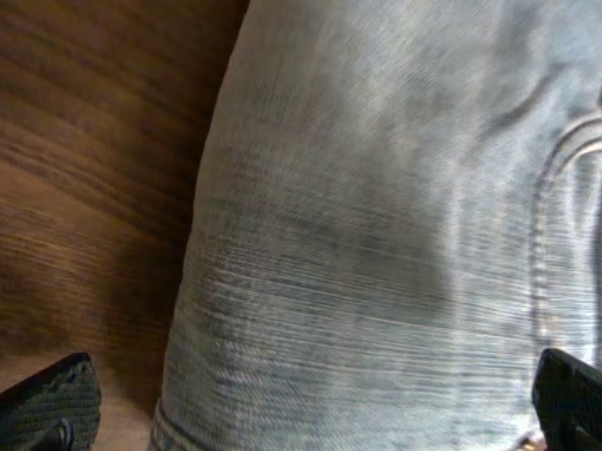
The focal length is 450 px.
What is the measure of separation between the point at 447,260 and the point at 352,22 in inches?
2.38

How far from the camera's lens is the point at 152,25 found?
0.378ft

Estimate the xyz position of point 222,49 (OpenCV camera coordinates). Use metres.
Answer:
(-0.022, -0.048, 0.123)

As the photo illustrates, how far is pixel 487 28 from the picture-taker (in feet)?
0.387

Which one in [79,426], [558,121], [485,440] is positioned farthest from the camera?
[558,121]

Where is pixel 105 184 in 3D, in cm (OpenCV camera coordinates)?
(-4.9, -1.0, 11.4)

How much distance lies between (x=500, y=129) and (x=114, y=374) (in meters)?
0.122

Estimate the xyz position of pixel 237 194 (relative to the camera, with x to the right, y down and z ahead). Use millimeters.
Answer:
(-13, -6, 90)

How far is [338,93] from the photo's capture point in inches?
3.74

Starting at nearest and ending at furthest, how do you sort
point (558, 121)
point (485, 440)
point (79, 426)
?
point (79, 426) → point (485, 440) → point (558, 121)

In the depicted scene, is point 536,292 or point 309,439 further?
point 536,292

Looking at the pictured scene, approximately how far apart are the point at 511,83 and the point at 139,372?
0.130 m

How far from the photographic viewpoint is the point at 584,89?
5.87 inches

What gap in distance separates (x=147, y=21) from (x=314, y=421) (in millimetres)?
104

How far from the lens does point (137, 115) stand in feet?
0.380

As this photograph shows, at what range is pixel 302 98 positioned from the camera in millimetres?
92

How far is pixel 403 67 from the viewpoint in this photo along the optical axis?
0.103 meters

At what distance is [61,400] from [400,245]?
0.075 m

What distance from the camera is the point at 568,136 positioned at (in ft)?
0.479

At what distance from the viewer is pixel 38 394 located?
7.8 centimetres

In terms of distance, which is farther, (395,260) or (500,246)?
(500,246)

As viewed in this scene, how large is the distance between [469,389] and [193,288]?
0.249 ft
